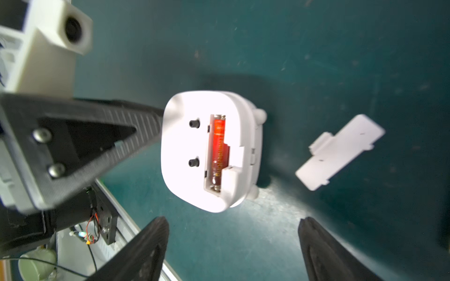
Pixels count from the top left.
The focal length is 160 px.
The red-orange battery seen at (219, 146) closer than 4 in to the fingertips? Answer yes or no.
Yes.
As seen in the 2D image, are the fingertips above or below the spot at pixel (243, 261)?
Above.
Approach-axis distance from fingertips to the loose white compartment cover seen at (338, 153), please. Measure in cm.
3.5
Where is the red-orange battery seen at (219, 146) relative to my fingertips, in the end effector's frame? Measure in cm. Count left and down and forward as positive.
1.2, -2.9, 4.3
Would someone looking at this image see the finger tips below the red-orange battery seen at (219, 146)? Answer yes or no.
Yes.
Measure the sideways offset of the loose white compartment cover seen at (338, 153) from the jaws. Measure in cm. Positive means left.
-7.4
